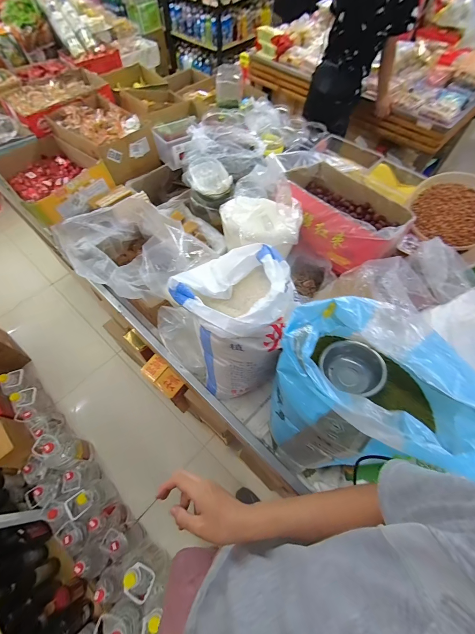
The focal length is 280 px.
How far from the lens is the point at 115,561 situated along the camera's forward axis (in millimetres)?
1162

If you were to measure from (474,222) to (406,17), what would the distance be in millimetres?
1157

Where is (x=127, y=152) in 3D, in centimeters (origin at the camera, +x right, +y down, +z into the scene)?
(-46.3, -69.2, 117.8)

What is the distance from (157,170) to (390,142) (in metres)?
1.686

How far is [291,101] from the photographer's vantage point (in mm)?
2168

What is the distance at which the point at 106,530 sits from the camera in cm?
121.4

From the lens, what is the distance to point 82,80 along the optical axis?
138.0cm

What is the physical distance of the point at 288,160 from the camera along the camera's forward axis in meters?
1.274

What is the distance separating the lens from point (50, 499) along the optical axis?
125.2 cm

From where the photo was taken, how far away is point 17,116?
4.090 feet

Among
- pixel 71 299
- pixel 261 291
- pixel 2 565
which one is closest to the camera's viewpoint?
pixel 261 291

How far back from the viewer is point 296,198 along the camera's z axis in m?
1.011

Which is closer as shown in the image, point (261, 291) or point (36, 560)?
point (261, 291)

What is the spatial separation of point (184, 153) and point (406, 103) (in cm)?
154.7

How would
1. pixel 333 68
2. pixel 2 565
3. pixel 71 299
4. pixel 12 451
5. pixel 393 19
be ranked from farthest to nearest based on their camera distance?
pixel 71 299
pixel 333 68
pixel 393 19
pixel 12 451
pixel 2 565

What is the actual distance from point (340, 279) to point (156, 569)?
4.469ft

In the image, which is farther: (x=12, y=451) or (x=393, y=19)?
(x=393, y=19)

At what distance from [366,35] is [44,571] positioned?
2.913 m

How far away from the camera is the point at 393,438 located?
429 millimetres

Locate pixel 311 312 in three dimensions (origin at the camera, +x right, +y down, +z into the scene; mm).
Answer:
(139, -8, 525)

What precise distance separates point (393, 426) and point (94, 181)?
128.2 centimetres

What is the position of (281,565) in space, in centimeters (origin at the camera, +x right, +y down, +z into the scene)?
(5.9, 33.2, 37.3)

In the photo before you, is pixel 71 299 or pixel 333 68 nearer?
pixel 333 68
